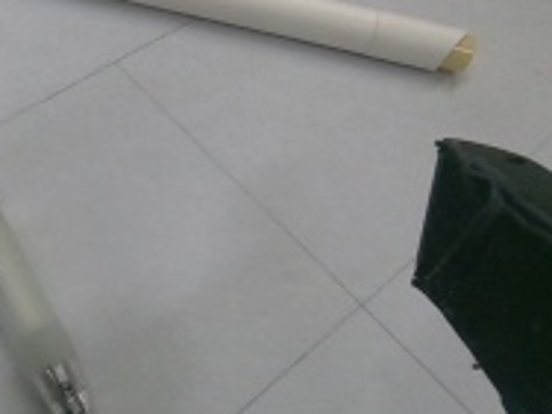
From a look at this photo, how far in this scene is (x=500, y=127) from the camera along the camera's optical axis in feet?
0.617

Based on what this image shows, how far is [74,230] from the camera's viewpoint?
0.469 ft

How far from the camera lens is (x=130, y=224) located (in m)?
0.147

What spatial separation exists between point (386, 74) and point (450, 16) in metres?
0.034

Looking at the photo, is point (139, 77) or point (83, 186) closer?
point (83, 186)

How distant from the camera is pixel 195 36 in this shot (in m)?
0.185

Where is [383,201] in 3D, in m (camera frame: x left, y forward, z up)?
(-0.026, 0.167, 0.001)

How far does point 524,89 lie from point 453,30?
0.027m

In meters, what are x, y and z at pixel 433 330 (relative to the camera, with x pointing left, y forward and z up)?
(-0.035, 0.152, -0.028)

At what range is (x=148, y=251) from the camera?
0.145 metres

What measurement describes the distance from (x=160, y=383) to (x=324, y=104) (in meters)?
0.090

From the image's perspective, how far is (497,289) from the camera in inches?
3.62

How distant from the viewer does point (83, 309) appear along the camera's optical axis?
0.134m

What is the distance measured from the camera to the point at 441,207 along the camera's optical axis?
0.341 ft

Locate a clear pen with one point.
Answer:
[13,292]

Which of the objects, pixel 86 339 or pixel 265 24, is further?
pixel 265 24

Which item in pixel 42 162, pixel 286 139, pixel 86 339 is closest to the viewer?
pixel 86 339

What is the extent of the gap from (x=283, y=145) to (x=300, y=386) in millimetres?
63
